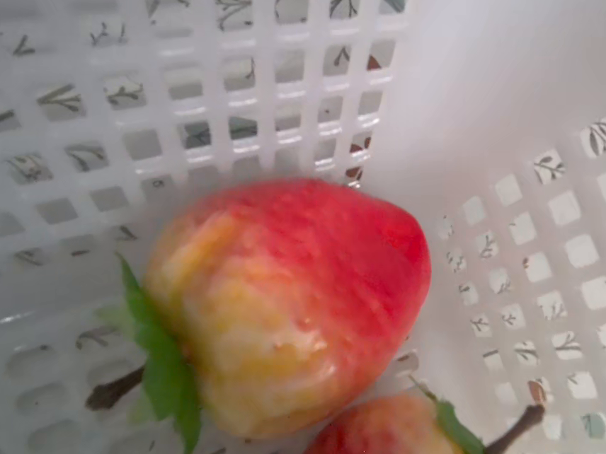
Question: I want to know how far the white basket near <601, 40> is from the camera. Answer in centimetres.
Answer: 9.2 centimetres or so.

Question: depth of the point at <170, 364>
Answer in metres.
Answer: That's 0.104 metres.

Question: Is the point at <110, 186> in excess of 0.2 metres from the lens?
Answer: nope

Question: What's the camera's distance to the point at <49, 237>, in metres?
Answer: I'd say 0.124 metres.

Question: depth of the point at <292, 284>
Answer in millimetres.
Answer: It's 99 millimetres away.

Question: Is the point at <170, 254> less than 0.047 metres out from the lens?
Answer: nope

